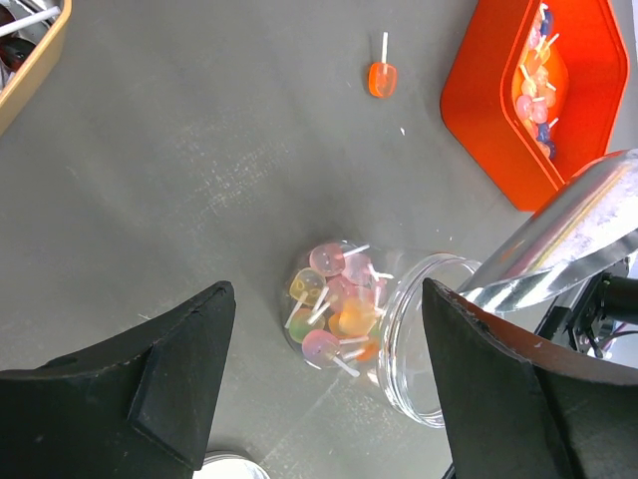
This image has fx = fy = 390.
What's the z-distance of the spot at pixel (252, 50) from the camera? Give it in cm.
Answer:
roughly 21.6 cm
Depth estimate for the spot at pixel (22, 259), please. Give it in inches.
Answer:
roughly 6.4 in
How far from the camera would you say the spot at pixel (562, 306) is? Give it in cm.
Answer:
roughly 50.7 cm
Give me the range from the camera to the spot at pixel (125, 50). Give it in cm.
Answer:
roughly 17.9 cm
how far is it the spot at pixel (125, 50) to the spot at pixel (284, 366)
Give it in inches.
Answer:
roughly 7.7 in
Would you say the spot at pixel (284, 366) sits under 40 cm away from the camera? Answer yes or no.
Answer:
yes
